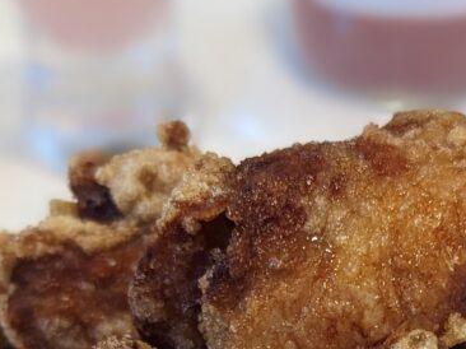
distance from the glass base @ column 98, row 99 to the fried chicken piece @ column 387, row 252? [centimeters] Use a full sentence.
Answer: Between the glass base @ column 98, row 99 and the fried chicken piece @ column 387, row 252, the distance is 22.8 cm.
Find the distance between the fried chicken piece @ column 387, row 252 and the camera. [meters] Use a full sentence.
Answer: The distance from the camera to the fried chicken piece @ column 387, row 252 is 0.269 m.
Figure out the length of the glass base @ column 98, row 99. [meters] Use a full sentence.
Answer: At full length, the glass base @ column 98, row 99 measures close to 0.043 m.
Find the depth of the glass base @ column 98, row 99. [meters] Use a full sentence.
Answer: The glass base @ column 98, row 99 is at a depth of 0.477 m.
